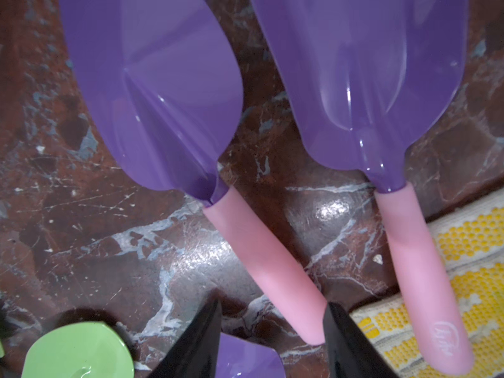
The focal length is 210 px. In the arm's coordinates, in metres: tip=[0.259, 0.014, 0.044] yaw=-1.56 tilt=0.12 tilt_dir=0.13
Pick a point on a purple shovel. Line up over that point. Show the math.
Purple shovel: at (157, 72)
Going straight down, the gripper lands at: (273, 285)
Error right in the picture: about -0.044 m
Error up in the picture: about 0.090 m
Picture right, in the arm's axes = (cos(yaw), sin(yaw)) = (cos(-1.56), sin(-1.56)) = (0.011, -1.000)
Picture up, in the arm's axes = (-sin(yaw), cos(yaw)) = (1.000, 0.011)
Move = error right * picture right + error up * picture up = -0.044 * (0.011, -1.000) + 0.090 * (1.000, 0.011) = (0.090, 0.045) m
Goal = tip + move = (0.259, 0.014) + (0.090, 0.045) = (0.349, 0.059) m
Length of the move = sqrt(0.090^2 + 0.045^2) = 0.101 m
Already lined up (within 0.02 m)? 0.101 >= 0.02, so no
